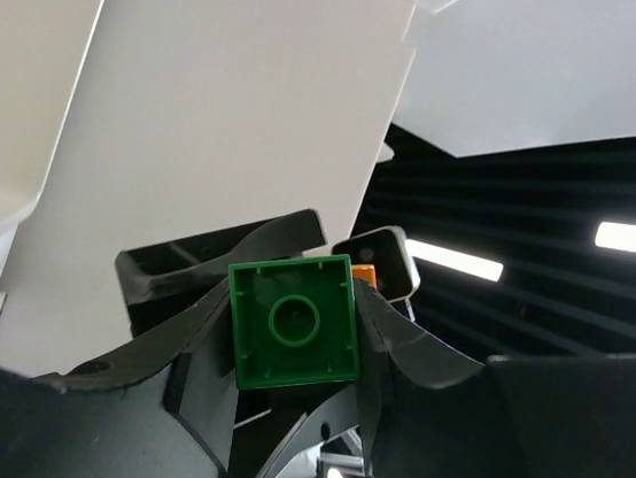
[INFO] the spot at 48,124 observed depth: 0.24 m
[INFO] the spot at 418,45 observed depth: 1.03 m
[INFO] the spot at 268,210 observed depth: 0.82 m
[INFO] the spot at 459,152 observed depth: 1.76 m
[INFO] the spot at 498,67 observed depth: 1.03 m
